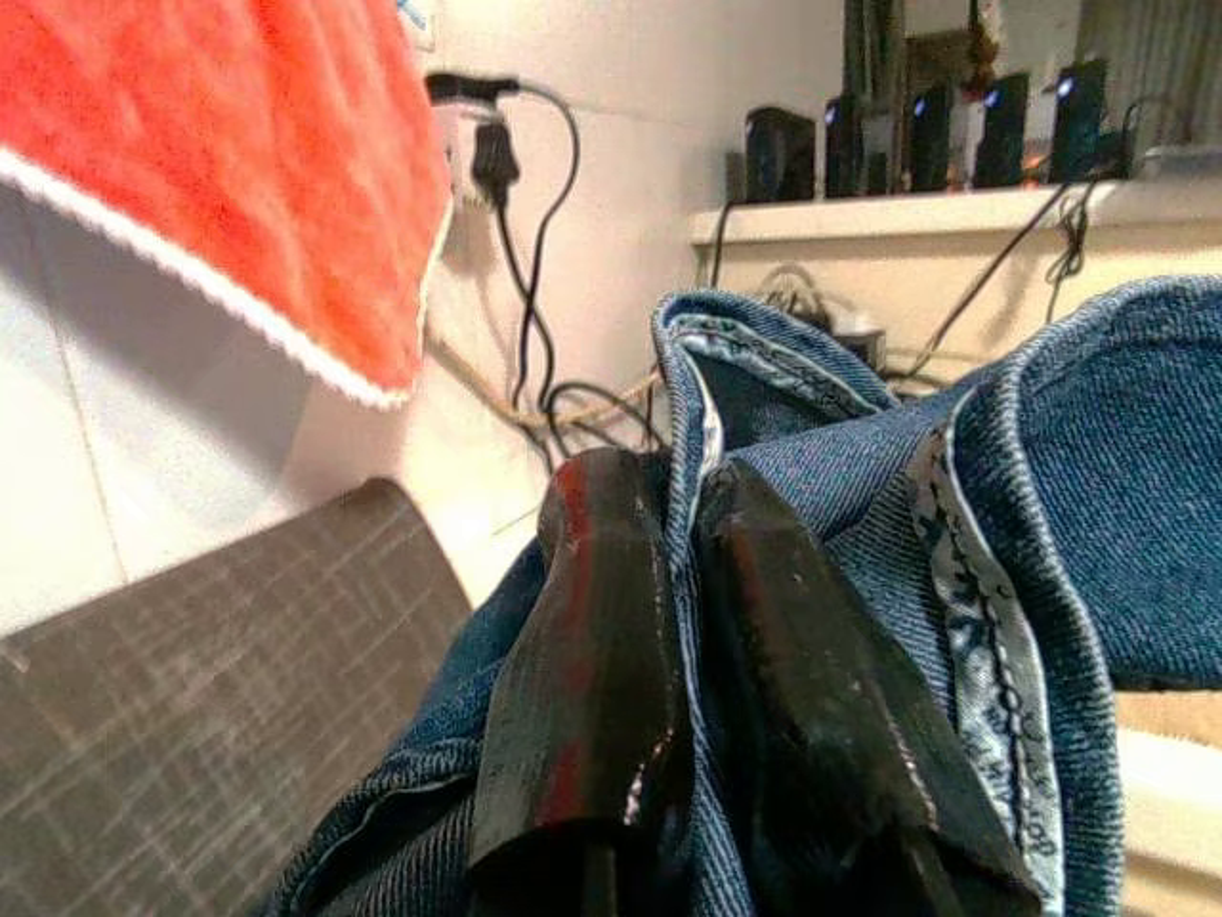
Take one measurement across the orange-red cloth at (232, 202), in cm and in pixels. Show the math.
True size ~ 16.6 cm
Edge pixels: (46, 202), (445, 202)
Size in the image = 445 - 46 = 399 px
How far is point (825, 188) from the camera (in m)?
0.896
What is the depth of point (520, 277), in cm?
55.3
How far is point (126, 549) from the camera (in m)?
0.350
